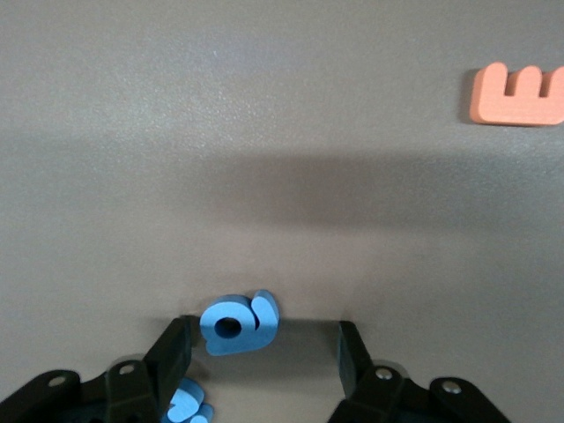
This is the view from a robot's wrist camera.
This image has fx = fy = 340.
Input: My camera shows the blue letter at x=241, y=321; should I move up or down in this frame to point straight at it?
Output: Up
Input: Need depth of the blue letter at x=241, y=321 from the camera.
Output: Roughly 5.7 inches
